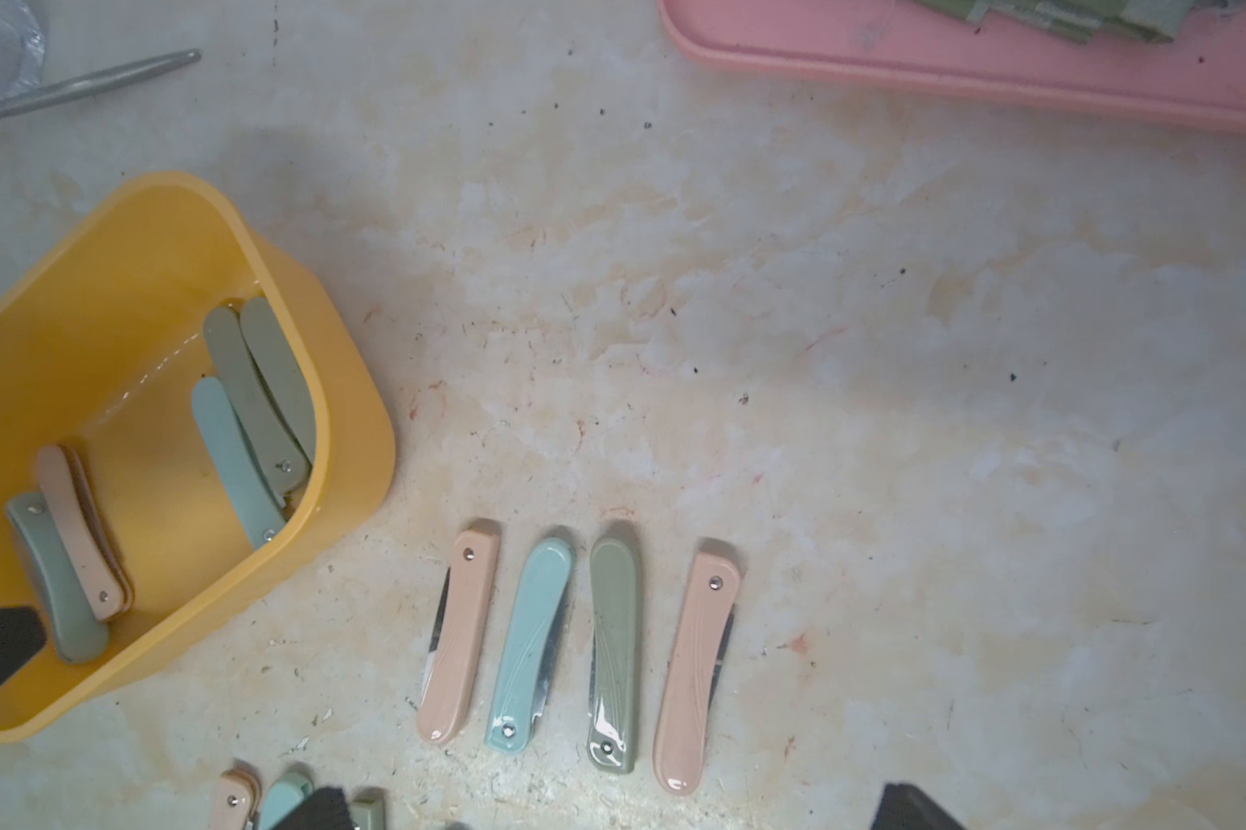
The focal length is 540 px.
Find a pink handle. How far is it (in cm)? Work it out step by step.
Pixel: (717, 578)
Edge pixels: (671, 792), (718, 556)
Size in the image = sqrt((718 - 671)^2 + (792 - 556)^2) = 241 px
Actual size ≈ 7.5 cm
Distance from the camera = focal length * actual size / size in the image = 540 * 7.5 / 241 = 16.8 cm
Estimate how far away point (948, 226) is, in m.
0.154
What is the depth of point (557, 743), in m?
0.186
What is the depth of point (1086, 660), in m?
0.156
